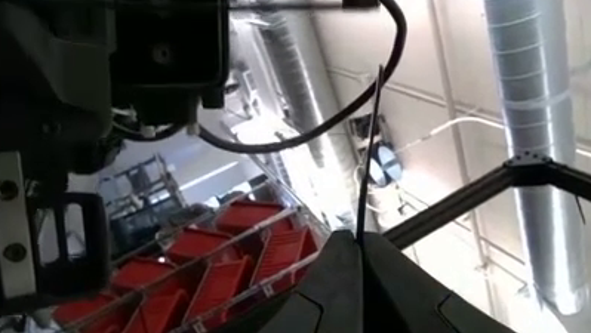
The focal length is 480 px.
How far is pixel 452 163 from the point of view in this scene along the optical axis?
138.92 inches

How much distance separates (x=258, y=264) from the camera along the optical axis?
227.9cm

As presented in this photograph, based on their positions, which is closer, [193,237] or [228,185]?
[193,237]

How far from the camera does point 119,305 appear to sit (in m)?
2.32

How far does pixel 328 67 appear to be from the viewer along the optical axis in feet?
15.79

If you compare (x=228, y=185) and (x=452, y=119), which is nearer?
(x=452, y=119)

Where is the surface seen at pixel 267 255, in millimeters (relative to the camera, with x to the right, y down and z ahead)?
(-134, 430, 2329)

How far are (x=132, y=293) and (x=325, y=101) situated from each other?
9.860 feet

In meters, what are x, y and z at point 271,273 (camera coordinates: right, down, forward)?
(-0.105, 0.482, 2.171)

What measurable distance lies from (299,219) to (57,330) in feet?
4.20

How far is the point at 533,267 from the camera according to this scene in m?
2.40

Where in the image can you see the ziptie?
(365,197)

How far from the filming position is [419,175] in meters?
4.01

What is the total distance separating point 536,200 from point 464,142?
1.18m

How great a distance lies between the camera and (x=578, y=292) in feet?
7.84

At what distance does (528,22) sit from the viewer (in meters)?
1.83

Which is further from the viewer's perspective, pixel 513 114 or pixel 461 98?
pixel 461 98

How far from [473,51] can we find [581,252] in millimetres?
1279
